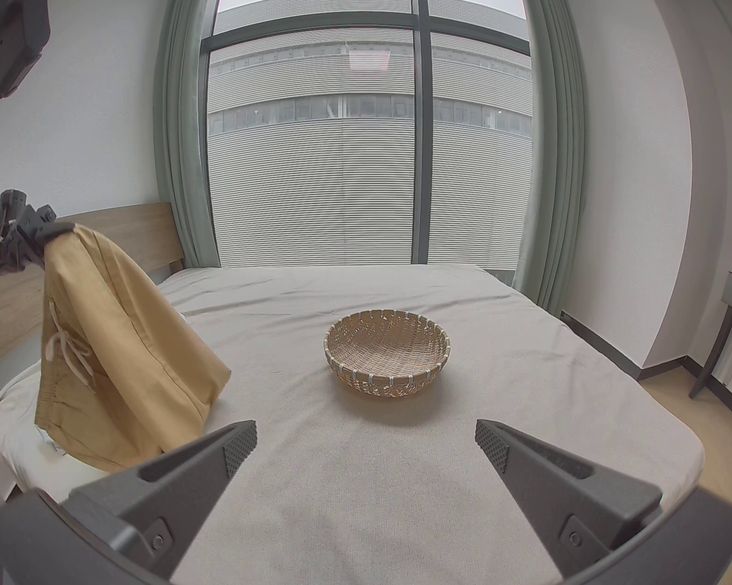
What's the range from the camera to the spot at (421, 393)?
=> About 18.0in.
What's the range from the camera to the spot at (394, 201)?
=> About 59.0in.
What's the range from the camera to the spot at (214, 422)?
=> About 14.7in.
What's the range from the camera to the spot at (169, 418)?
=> About 11.0in.
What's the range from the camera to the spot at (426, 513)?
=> About 9.3in.
